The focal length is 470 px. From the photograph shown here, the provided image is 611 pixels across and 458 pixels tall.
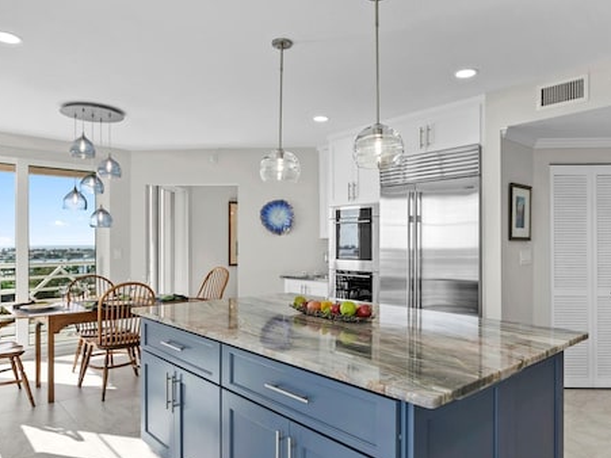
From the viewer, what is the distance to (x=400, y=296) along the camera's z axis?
435 cm

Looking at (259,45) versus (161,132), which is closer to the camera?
(259,45)

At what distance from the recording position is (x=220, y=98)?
4.01 m

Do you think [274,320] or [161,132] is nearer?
[274,320]

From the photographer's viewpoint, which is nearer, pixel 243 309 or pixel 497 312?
pixel 243 309

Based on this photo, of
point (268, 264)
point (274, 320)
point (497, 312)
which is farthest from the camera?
point (268, 264)

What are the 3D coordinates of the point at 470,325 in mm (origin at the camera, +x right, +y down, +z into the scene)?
(806, 473, 2208)

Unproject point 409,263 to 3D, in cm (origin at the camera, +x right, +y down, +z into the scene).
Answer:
(97, 32, 427)

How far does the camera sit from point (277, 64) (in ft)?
10.6

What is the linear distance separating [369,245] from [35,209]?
3834mm

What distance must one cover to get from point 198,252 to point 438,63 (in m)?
5.19

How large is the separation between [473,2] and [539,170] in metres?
2.25

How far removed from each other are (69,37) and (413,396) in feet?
9.25

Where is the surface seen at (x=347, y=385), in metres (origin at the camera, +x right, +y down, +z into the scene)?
(0.14, 0.51, 1.50)

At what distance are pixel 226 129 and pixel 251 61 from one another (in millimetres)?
1977

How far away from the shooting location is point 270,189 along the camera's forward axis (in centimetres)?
609

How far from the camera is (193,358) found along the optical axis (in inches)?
92.2

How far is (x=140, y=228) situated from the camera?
244 inches

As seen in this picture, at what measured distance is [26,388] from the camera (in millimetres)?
3825

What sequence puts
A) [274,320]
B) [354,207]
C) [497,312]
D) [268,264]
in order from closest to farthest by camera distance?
[274,320] < [497,312] < [354,207] < [268,264]

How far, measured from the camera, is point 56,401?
12.7 ft

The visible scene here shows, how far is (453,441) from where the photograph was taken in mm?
1452

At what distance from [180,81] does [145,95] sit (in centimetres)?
49
